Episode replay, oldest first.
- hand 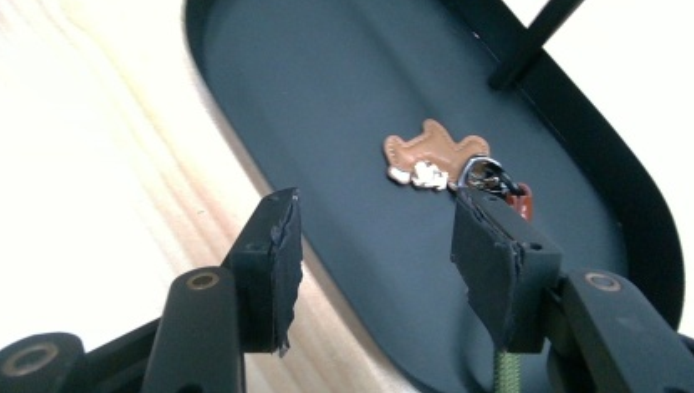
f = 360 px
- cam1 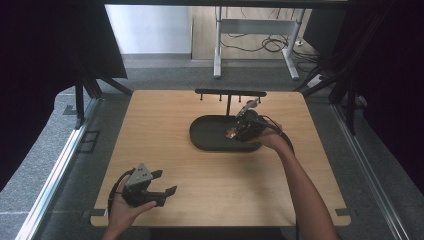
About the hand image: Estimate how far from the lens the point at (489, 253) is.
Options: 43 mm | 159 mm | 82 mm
82 mm
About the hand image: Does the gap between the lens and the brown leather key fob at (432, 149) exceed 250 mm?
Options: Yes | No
No
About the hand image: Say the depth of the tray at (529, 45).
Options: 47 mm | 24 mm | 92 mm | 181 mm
181 mm
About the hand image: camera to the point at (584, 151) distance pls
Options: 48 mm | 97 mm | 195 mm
195 mm
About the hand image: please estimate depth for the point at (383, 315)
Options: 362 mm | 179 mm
179 mm
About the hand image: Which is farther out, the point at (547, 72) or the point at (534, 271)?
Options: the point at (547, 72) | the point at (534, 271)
the point at (547, 72)
